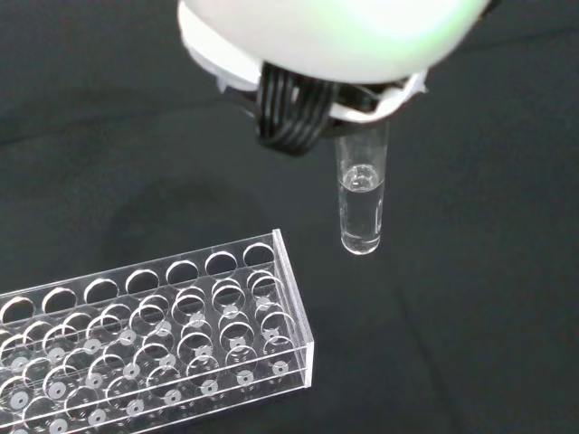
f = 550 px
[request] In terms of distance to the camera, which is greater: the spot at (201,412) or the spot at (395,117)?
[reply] The spot at (395,117).
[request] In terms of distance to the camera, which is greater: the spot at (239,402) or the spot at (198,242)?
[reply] The spot at (198,242).
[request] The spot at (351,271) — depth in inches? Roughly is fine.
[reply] About 17 in.
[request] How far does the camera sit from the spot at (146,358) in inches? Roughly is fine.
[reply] About 15 in.
